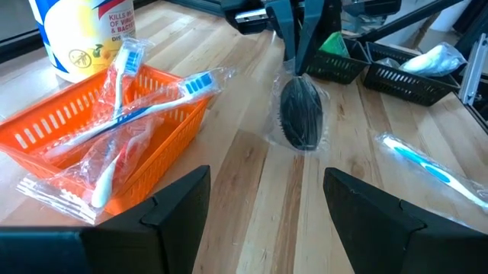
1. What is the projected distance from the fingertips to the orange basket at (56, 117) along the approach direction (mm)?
About 110 millimetres
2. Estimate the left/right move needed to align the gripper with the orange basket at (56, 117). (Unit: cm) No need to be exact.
Left by 18 centimetres
